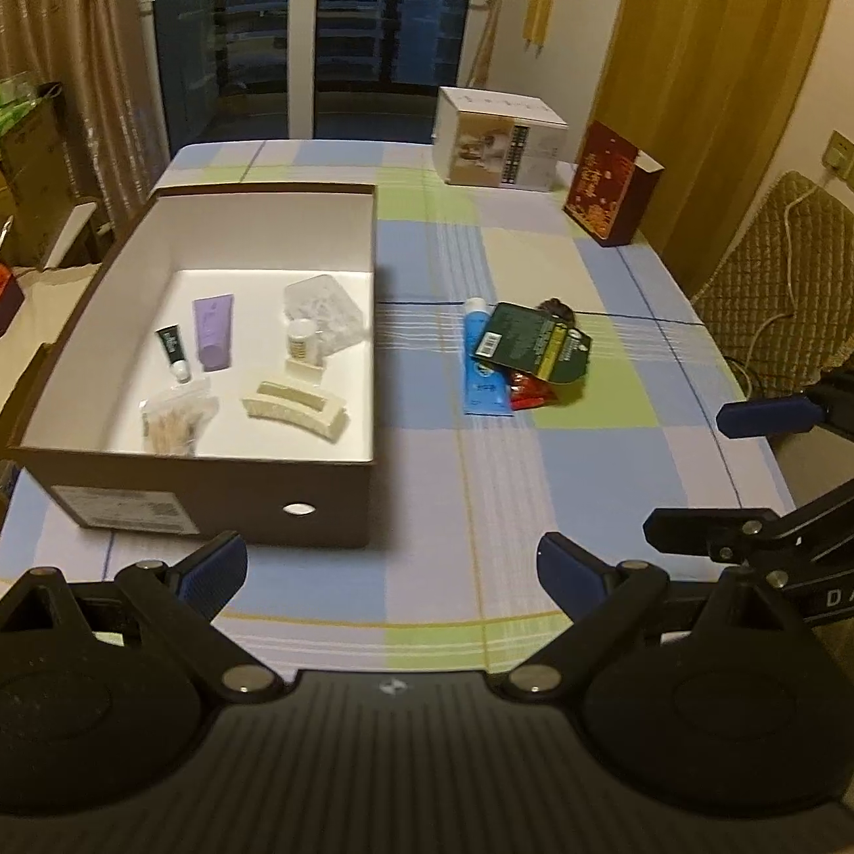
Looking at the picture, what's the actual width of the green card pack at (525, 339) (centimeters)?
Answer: 10.0 cm
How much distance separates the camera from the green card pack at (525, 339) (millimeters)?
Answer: 440 mm
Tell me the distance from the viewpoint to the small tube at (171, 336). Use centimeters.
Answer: 40.9 cm
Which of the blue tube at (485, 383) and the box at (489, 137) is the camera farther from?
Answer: the box
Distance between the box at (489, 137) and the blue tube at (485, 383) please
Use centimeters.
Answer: 39.6 cm
